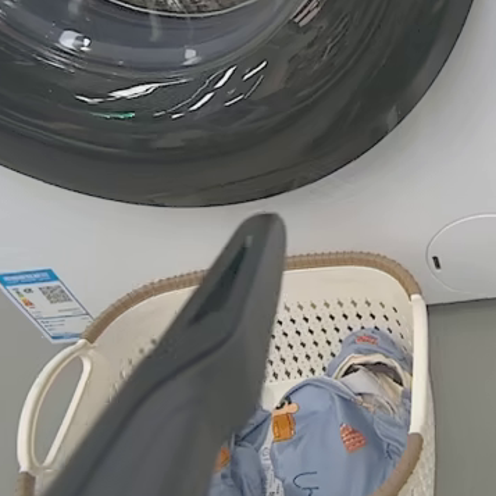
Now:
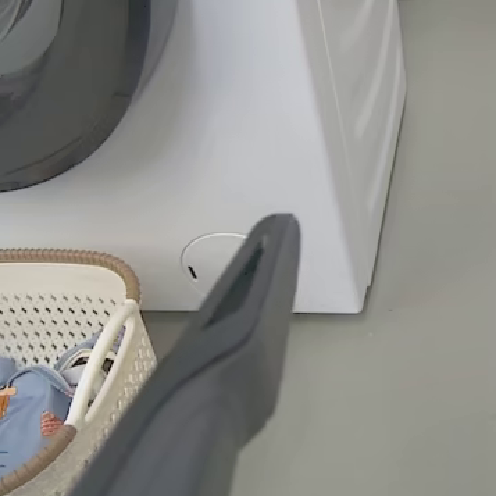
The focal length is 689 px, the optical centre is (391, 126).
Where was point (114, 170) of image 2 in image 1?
[369, 159]
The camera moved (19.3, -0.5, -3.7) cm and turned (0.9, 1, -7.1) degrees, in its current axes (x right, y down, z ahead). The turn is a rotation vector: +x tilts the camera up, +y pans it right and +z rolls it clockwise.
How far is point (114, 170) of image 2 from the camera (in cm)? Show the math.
Match in image 1: (369, 159)
Lens distortion: small
With the camera's turn undone = (369, 159) rotated by (-0.9, -1, 7.1) degrees = (352, 166)
Shift in x = 352 - 114 = 238 px
Pixels from centre = 352 - 391 = -39 px
Depth = (focal length * move right - pixels from centre * move ahead) / shift = (689 * 19.3 - (-39) * (-3.7)) / 238 = (13297.7 - 144.3) / 238 = 13153.4 / 238 = 55.3 cm
